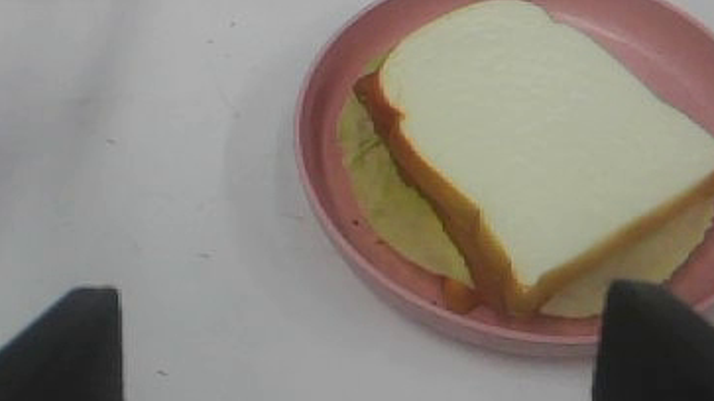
Find a pink plate. Give the pixel, then the depth in centimetres.
x=329, y=87, 45.2 cm
Give the pixel coordinates of the sandwich.
x=545, y=148
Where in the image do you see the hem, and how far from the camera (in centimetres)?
I can't spot any hem.
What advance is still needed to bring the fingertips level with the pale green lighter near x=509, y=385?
I don't see any pale green lighter in this image.
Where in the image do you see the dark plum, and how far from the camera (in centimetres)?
I can't tell, because I don't see any dark plum.
